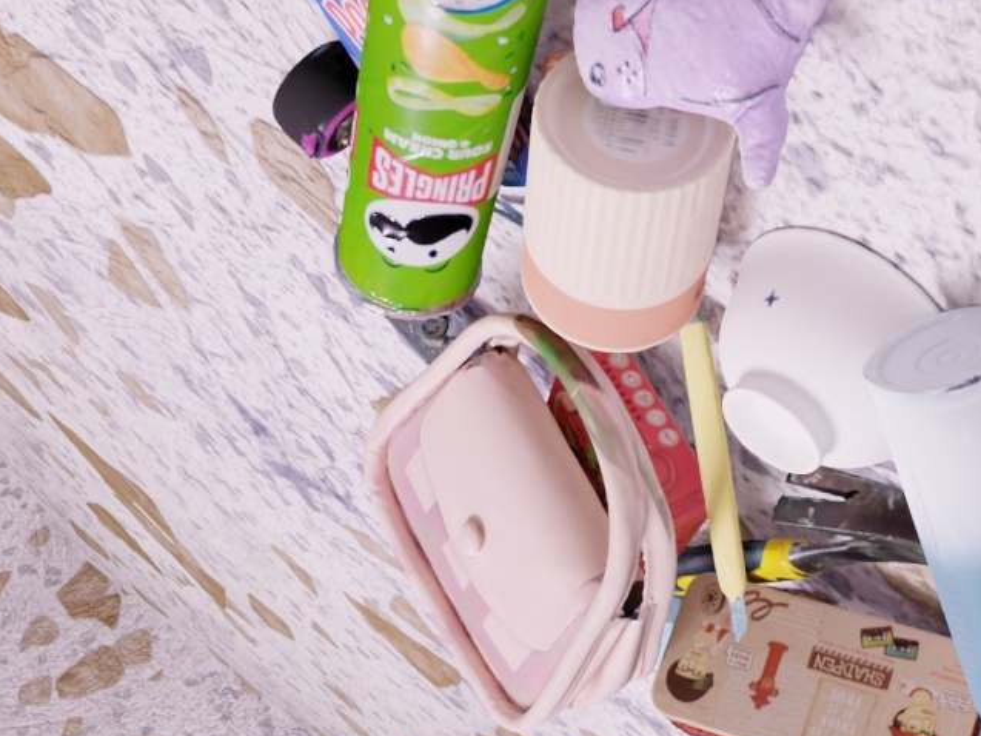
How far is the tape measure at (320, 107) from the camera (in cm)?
71.4
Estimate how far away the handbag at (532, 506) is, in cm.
71.7
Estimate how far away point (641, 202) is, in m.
0.545
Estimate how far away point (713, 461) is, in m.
0.675
